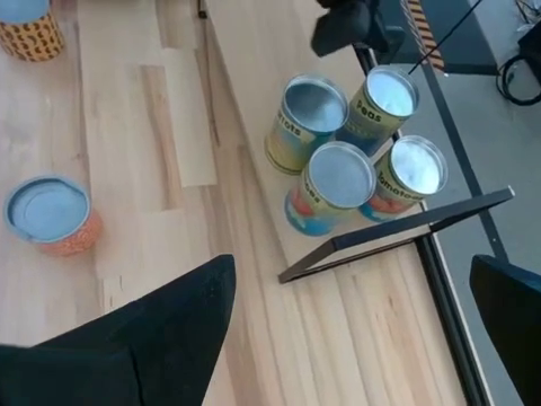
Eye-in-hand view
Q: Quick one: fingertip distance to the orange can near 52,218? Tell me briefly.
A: Estimated at 34.2 centimetres.
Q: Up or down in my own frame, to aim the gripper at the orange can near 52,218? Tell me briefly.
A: The gripper should go down.
